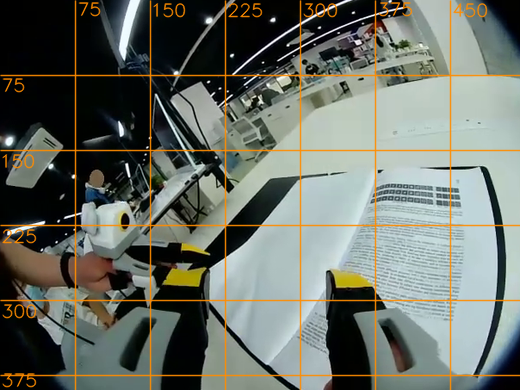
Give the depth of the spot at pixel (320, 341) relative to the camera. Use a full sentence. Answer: The range from the camera to the spot at pixel (320, 341) is 11.5 cm.
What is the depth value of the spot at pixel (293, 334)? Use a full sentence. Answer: The range from the camera to the spot at pixel (293, 334) is 13.5 cm.
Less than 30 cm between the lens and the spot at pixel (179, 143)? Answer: no
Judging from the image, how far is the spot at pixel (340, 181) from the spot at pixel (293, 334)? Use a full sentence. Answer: The direct distance between the spot at pixel (340, 181) and the spot at pixel (293, 334) works out to 24.7 cm.
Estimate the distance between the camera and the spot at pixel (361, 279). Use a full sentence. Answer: The picture puts the spot at pixel (361, 279) at a depth of 8.6 cm.
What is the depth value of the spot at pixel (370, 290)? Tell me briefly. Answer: The spot at pixel (370, 290) sits 7.5 cm from the camera.
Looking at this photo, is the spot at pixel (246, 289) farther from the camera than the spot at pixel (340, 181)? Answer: no
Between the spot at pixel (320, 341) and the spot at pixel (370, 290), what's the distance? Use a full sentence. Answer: Going straight from the spot at pixel (320, 341) to the spot at pixel (370, 290) covers 8.7 cm.
